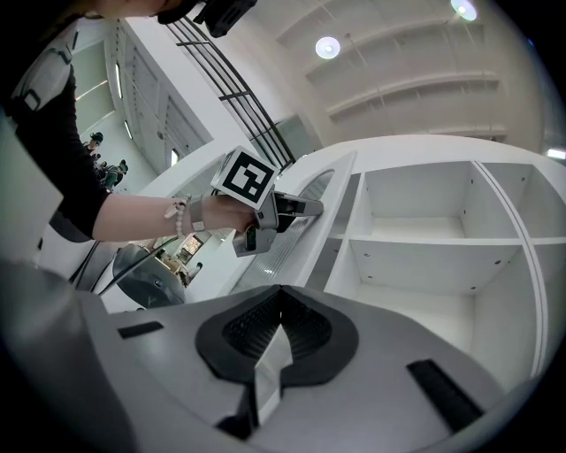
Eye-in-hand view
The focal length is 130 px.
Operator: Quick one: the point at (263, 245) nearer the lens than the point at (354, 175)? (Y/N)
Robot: Y
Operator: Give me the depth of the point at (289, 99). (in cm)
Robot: 257.8 cm
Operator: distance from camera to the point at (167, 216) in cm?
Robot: 15.6 cm
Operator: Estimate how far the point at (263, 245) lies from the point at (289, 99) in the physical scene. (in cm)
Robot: 382.6 cm
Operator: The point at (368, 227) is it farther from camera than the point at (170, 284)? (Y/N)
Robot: N
